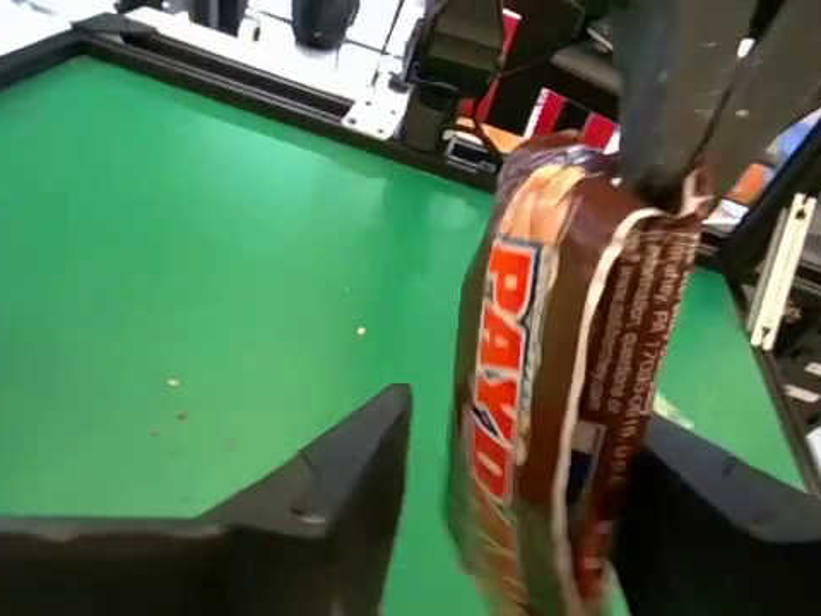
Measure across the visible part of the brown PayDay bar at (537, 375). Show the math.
True size ≈ 3.1 cm
Opposite edges: (456, 354), (650, 406)
Size in pixels = √((650 − 456)² + (406 − 354)²) = 201 px
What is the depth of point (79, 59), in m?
0.546
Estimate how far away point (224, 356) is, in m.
0.342
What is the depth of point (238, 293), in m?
0.382
